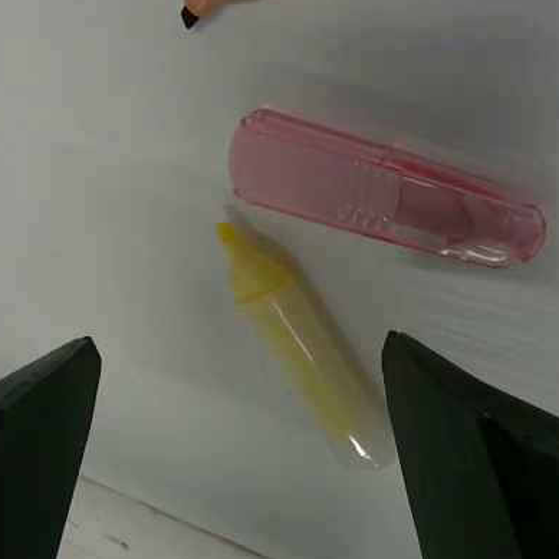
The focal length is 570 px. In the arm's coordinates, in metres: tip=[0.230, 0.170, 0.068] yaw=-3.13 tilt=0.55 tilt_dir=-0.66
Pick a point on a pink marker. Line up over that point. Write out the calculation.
Pink marker: at (293, 167)
Spot straight below the gripper: (306, 265)
Offset right in the image ≈ -0.001 m
Offset up in the image ≈ 0.037 m
Image right, in the arm's axes = (cos(yaw), sin(yaw)) = (cos(-3.13), sin(-3.13)) = (-1.000, -0.012)
Image up, in the arm's axes = (-sin(yaw), cos(yaw)) = (0.012, -1.000)
Move = offset right × image right + offset up × image up = -0.001 × (-1.000, -0.012) + 0.037 × (0.012, -1.000) = (0.001, -0.037) m
Goal = tip + move = (0.230, 0.170) + (0.001, -0.037) = (0.231, 0.133) m
Length of the move = √(0.001² + (-0.037)²) = 0.037 m
Lined up already (within 0.02 m)? 0.037 ≥ 0.02, so no
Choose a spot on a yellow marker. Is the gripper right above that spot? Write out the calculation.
Yellow marker: at (345, 405)
Spot straight below the gripper: (306, 265)
Offset right in the image ≈ 0.019 m
Offset up in the image ≈ -0.048 m
Image right, in the arm's axes = (cos(yaw), sin(yaw)) = (cos(-3.13), sin(-3.13)) = (-1.000, -0.012)
Image up, in the arm's axes = (-sin(yaw), cos(yaw)) = (0.012, -1.000)
Move = offset right × image right + offset up × image up = 0.019 × (-1.000, -0.012) + (-0.048) × (0.012, -1.000) = (-0.020, 0.048) m
Goal = tip + move = (0.230, 0.170) + (-0.020, 0.048) = (0.210, 0.218) m
Length of the move = √((-0.020)² + 0.048²) = 0.052 m
Lined up (within 0.02 m)? 0.052 ≥ 0.02, so no
